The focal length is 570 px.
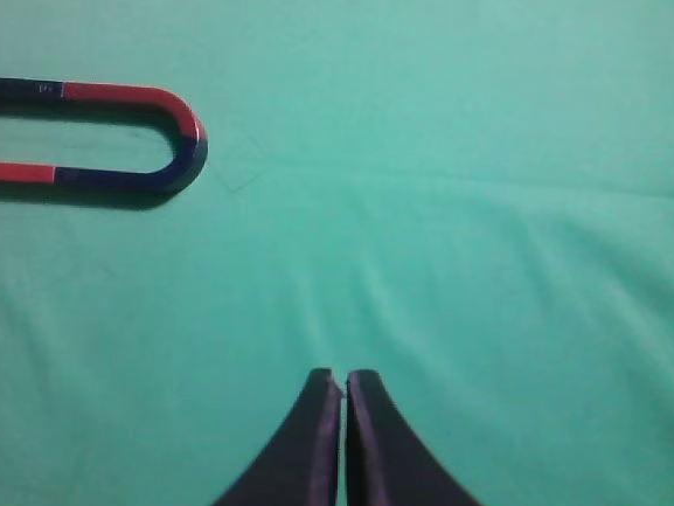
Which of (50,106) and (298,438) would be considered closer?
(298,438)

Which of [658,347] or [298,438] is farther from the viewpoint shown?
[658,347]

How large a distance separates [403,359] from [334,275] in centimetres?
6.9

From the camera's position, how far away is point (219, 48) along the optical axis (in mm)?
372

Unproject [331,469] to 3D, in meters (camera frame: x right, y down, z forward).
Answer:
(-0.001, 0.032, 0.086)

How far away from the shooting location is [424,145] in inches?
14.58

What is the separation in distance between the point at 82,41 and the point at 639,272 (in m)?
0.39

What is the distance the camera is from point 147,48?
14.66 inches

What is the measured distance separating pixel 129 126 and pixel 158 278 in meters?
0.10

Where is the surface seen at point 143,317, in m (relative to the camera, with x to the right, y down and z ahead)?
(-0.123, 0.041, 0.367)

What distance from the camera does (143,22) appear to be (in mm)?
373

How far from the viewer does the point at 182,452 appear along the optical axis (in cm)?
36.4

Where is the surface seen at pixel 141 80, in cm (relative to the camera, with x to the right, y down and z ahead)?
(-12.6, -11.2, 37.2)

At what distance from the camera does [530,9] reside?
0.37m

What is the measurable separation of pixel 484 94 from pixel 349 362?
19.3 centimetres

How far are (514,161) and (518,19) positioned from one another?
0.09 meters

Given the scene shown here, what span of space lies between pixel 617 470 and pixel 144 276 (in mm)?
324

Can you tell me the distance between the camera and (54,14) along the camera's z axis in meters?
0.37

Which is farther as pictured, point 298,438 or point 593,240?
point 593,240

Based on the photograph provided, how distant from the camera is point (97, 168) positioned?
0.37m

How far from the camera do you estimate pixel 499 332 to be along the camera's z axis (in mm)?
368
